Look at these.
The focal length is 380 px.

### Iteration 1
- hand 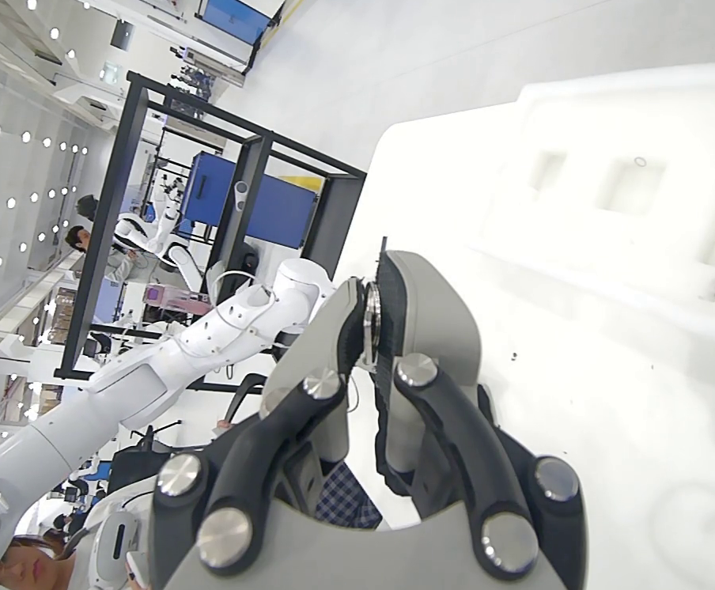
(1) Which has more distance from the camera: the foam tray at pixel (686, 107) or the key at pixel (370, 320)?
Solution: The farther one is the foam tray.
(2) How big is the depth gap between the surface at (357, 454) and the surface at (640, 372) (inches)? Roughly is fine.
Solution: Estimated 13 inches.
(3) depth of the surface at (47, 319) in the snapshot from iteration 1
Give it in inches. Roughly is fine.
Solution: That's 205 inches.
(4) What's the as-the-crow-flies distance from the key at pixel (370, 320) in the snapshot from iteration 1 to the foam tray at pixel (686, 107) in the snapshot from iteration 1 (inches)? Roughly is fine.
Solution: My estimate is 14 inches.

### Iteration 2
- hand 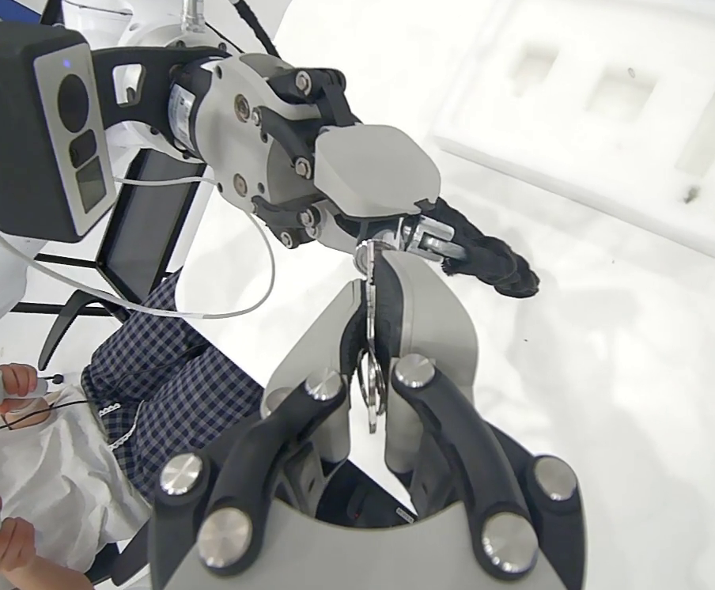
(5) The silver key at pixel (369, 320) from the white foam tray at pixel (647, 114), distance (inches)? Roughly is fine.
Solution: My estimate is 15 inches.
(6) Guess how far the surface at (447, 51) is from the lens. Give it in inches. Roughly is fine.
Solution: I'd estimate 18 inches.
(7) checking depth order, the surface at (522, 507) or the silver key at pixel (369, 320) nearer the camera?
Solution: The surface at (522, 507) sits closer.
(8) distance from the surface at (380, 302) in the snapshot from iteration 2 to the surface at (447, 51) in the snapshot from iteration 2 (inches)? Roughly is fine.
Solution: Close to 18 inches.

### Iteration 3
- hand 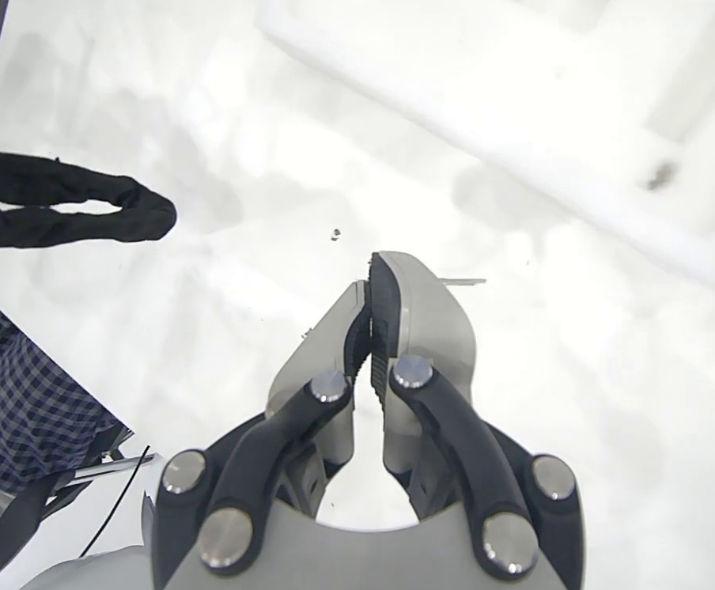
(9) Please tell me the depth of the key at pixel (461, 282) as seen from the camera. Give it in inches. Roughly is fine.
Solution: Maybe 10 inches.
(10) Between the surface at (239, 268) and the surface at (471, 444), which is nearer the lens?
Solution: I'd say the surface at (471, 444).
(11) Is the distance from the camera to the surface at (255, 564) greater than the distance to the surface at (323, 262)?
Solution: No.
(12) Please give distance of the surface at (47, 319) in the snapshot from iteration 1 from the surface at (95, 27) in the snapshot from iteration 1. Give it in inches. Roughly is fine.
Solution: approx 160 inches

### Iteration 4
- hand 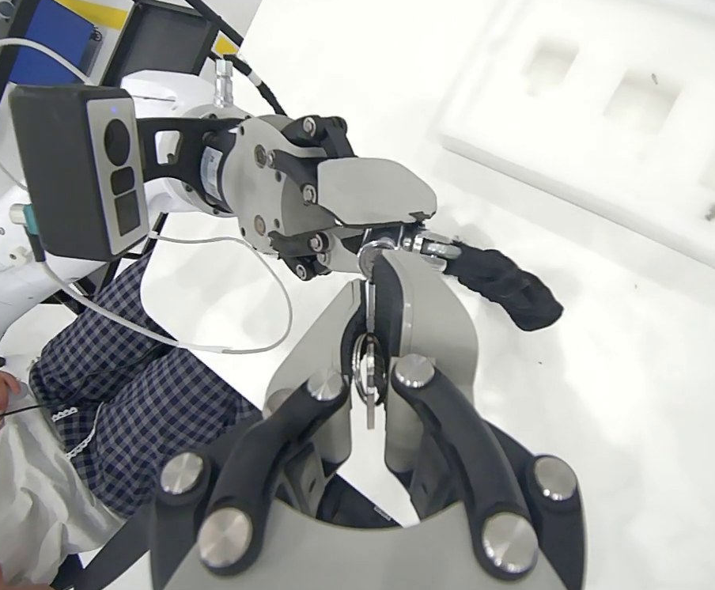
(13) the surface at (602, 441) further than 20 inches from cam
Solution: No.
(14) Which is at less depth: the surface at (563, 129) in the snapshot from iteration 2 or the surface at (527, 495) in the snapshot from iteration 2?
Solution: Should be the surface at (527, 495) in the snapshot from iteration 2.
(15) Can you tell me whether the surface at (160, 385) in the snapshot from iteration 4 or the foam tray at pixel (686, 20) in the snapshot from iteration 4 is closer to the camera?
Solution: It looks like the foam tray at pixel (686, 20) in the snapshot from iteration 4 is nearer.
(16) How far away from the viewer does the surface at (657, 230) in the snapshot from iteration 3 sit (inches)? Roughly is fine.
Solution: Somewhere near 7 inches.
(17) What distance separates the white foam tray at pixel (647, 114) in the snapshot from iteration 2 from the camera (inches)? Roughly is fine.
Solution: 12 inches or so.
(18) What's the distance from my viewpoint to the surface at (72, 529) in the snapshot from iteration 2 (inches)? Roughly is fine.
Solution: 27 inches, roughly.
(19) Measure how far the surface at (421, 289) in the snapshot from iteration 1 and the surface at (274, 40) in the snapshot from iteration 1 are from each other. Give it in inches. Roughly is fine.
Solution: About 238 inches.
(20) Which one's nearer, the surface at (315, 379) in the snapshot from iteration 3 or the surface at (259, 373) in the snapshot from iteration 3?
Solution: Going with the surface at (315, 379) in the snapshot from iteration 3.
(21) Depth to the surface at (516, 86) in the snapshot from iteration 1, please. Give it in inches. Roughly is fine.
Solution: About 50 inches from the camera.
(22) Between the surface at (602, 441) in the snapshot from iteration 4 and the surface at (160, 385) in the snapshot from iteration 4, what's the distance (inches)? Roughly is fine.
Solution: Approximately 25 inches.
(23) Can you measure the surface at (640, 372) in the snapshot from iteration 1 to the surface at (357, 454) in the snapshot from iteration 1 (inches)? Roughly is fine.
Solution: Straight line: 18 inches.
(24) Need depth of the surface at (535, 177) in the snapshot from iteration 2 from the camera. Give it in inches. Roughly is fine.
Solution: That's 15 inches.
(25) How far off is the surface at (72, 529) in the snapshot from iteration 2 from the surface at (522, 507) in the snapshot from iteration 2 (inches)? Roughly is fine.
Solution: About 36 inches.
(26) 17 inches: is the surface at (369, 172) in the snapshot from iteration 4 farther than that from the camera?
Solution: No.
